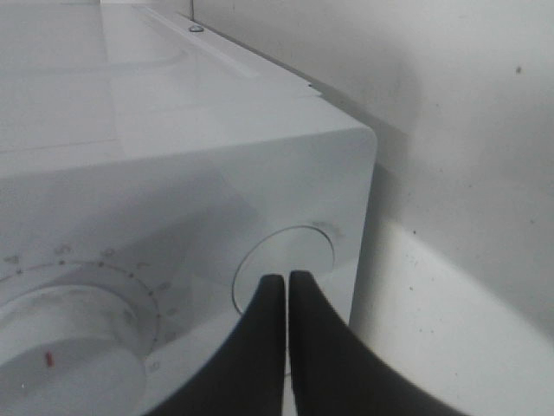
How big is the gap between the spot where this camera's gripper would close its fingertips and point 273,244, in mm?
17

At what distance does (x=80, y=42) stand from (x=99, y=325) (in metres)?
0.134

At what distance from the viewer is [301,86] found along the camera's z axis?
15.5 cm

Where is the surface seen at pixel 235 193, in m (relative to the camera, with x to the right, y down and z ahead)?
(-0.011, 0.000, 0.109)

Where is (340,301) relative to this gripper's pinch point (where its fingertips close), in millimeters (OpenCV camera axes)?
(21, 5, 26)

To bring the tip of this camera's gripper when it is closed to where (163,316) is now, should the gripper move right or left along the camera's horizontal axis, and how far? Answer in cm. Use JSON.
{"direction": "left", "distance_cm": 3.0}

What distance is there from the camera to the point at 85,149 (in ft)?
0.311

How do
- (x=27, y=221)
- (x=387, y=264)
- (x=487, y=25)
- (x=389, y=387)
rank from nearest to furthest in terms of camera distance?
(x=389, y=387) < (x=27, y=221) < (x=487, y=25) < (x=387, y=264)

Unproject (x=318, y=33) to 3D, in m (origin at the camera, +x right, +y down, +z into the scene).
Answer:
(0.017, -0.065, 0.177)

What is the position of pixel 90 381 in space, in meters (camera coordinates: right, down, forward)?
(-0.040, 0.040, 0.093)

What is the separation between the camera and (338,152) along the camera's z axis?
0.393 feet

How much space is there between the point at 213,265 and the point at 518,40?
0.093 meters

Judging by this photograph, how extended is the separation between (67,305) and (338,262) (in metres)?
0.078

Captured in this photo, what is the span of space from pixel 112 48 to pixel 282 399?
6.20 inches

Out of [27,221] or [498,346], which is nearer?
[27,221]

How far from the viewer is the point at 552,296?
0.334 ft

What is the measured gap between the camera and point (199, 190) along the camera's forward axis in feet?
0.341

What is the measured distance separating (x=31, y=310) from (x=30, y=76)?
0.078 m

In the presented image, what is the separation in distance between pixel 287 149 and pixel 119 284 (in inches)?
2.08

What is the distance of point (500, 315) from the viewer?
0.115 meters

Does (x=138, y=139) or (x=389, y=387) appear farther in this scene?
(x=138, y=139)

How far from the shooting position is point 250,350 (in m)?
0.079

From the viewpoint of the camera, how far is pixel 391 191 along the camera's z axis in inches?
5.83

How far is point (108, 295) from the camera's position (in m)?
0.102

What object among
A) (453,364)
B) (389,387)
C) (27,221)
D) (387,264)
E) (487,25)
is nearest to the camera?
(389,387)

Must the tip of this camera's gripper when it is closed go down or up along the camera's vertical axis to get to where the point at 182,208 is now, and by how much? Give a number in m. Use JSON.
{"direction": "up", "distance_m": 0.028}

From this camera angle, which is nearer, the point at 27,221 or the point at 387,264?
the point at 27,221
